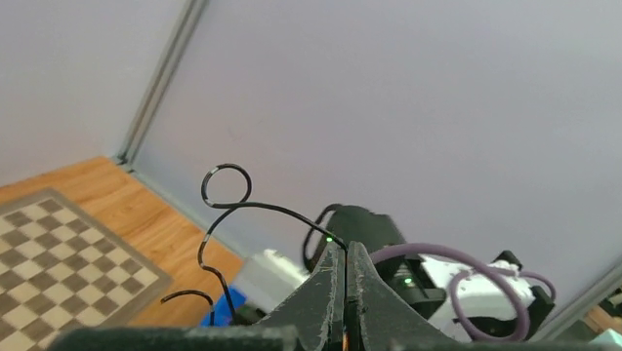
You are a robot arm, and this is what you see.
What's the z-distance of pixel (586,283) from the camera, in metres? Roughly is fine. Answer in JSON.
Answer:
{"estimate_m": 0.84}
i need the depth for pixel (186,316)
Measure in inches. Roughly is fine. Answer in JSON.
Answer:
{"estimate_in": 31}
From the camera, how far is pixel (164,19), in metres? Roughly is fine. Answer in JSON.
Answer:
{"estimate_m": 0.88}
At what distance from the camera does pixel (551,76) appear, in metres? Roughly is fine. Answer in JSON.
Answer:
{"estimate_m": 0.76}
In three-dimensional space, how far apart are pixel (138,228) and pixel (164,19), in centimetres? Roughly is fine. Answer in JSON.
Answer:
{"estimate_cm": 42}
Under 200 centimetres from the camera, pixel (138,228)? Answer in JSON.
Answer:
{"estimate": true}
